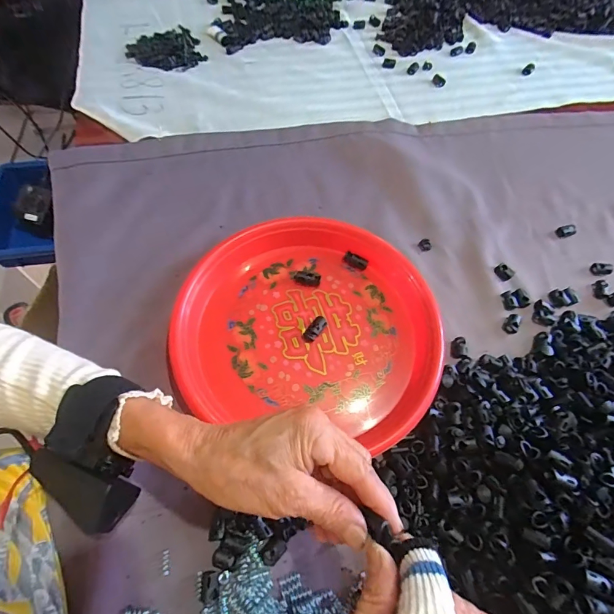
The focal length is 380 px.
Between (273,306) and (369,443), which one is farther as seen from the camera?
(273,306)

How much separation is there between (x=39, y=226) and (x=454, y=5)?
0.912 m

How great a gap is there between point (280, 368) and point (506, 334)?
242 millimetres

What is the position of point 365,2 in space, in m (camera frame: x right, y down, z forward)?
(0.108, -0.560, 0.702)

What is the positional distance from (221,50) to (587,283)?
2.095 feet

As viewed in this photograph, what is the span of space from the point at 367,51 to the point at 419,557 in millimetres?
716

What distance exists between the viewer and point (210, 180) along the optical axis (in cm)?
48.4

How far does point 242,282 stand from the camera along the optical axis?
1.349 feet

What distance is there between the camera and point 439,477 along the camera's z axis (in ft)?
1.045

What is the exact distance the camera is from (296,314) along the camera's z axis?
0.400 m

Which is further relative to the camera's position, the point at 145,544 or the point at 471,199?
the point at 471,199

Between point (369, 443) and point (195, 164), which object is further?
point (195, 164)

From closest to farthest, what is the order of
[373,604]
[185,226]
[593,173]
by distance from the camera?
[373,604] < [185,226] < [593,173]

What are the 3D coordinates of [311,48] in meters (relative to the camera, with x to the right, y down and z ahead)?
(0.008, -0.434, 0.641)

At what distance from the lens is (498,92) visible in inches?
24.16

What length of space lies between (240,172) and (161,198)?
10.3cm

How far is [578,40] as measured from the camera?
684 mm

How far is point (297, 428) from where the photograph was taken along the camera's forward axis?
0.713 feet

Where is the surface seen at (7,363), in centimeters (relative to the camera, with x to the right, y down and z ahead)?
(-19.5, 3.7, 24.8)

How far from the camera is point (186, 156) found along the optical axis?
0.500 meters

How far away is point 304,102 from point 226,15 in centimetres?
25.8

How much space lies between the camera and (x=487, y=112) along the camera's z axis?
0.583m

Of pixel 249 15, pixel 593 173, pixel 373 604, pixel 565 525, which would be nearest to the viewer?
pixel 373 604
